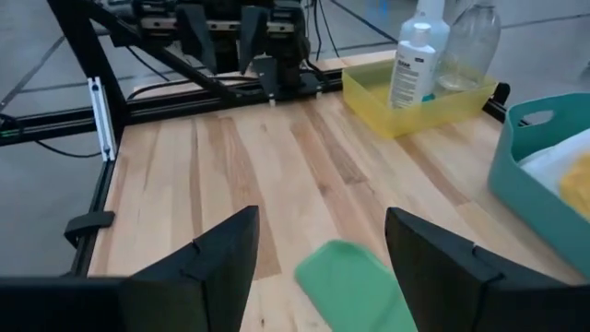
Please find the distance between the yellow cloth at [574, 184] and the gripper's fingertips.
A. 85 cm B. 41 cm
B
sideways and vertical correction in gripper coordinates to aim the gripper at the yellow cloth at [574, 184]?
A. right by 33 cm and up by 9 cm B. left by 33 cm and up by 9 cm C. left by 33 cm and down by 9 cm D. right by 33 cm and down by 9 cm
D
